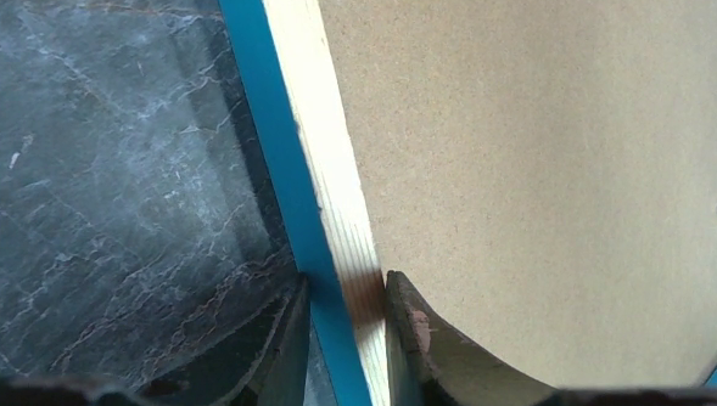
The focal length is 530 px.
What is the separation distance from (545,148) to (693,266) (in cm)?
18.4

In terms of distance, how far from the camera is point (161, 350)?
0.13 meters

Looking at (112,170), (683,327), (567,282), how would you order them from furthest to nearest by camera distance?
(683,327)
(567,282)
(112,170)

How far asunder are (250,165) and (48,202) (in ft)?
0.16

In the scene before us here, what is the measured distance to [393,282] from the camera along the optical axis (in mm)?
131

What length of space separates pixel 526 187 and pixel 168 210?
5.24 inches

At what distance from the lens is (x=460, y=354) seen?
0.09 metres

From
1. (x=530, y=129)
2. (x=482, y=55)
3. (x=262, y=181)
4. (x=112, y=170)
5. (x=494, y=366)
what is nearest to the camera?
(x=494, y=366)

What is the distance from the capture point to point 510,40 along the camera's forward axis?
18.5 centimetres

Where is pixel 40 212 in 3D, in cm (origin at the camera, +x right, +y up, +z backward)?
(-6.7, -0.2, -10.9)

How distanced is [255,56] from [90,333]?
0.07 metres

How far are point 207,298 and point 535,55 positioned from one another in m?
0.14

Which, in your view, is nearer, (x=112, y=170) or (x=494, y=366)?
(x=494, y=366)

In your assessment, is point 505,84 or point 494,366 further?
point 505,84

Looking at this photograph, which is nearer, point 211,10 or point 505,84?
point 211,10

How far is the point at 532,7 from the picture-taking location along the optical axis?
0.19m

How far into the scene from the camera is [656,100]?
26.2cm

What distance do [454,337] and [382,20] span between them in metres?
0.09

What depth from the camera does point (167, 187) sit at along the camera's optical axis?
12.5 centimetres

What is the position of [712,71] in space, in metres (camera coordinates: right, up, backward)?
(0.202, 0.075, -0.304)

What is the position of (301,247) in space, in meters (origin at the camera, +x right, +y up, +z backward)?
(-0.016, -0.012, -0.142)

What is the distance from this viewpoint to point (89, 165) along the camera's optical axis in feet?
0.37

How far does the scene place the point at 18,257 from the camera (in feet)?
0.35
